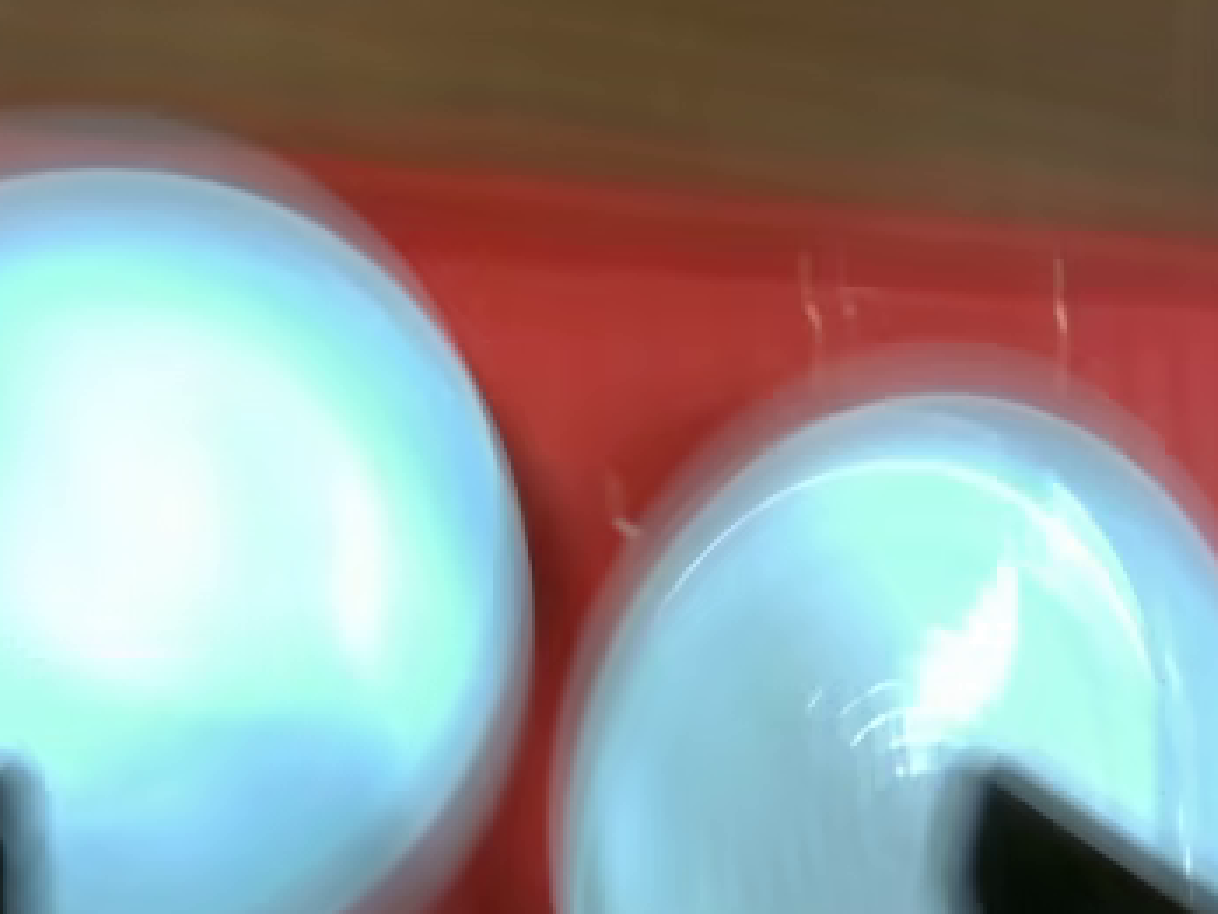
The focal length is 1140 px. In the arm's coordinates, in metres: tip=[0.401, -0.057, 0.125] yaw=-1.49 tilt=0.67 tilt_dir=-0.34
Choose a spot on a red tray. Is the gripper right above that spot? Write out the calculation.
Red tray: pixel (645, 306)
Going straight down, the gripper lands at: (279, 688)
Error right in the picture ≈ 0.079 m
Error up in the picture ≈ 0.083 m
Picture right, in the arm's axes = (cos(yaw), sin(yaw)) = (cos(-1.49), sin(-1.49)) = (0.081, -0.997)
Picture up, in the arm's axes = (-sin(yaw), cos(yaw)) = (0.997, 0.081)
Move = error right · picture right + error up · picture up = 0.079 · (0.081, -0.997) + 0.083 · (0.997, 0.081) = (0.089, -0.072) m
Goal = tip + move = (0.401, -0.057) + (0.089, -0.072) = (0.490, -0.129) m
Length of the move = √(0.089² + (-0.072)²) = 0.114 m
Lined up (within 0.02 m)? 0.114 ≥ 0.02, so no
